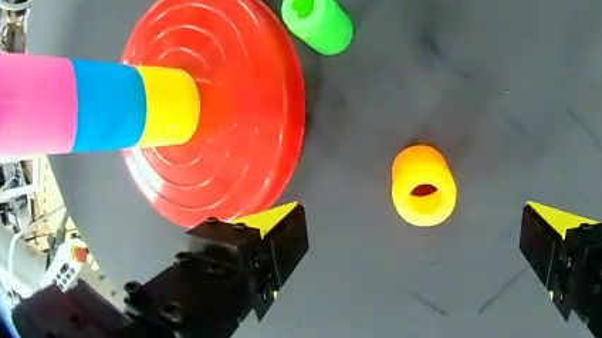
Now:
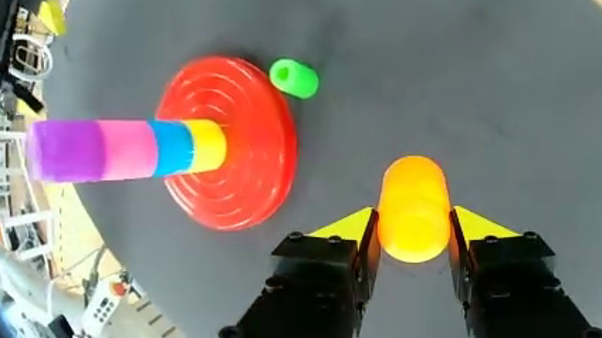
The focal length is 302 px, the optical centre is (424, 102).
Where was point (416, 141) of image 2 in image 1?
[483, 139]
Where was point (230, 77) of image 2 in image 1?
[223, 10]
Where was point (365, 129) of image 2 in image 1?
[412, 112]
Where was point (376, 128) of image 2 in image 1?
[429, 113]
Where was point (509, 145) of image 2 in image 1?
[593, 159]
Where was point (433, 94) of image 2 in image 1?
[515, 76]
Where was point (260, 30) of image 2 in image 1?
out of view
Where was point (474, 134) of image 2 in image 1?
[558, 139]
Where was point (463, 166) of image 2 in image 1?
[537, 181]
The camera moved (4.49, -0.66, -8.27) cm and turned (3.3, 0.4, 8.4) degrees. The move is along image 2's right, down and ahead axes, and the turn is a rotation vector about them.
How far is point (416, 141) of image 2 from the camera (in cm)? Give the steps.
Match in image 1: (483, 139)
Lens distortion: small
Corrected for the turn = (483, 139) rotated by (-3.3, -0.4, -8.4) degrees = (487, 148)
Parallax in x = 487 - 416 = 71 px
Pixels from centre = 487 - 424 = 63 px
Depth = (focal length * move right - pixels from centre * move ahead) / parallax = (302 * 4.49 - 63 * (-8.27)) / 71 = (1355.98 - (-521.01)) / 71 = 1876.99 / 71 = 26.4 cm
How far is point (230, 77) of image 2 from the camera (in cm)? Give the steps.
Match in image 1: (223, 10)
Lens distortion: too large to triangulate
Estimated depth: about 23.3 cm
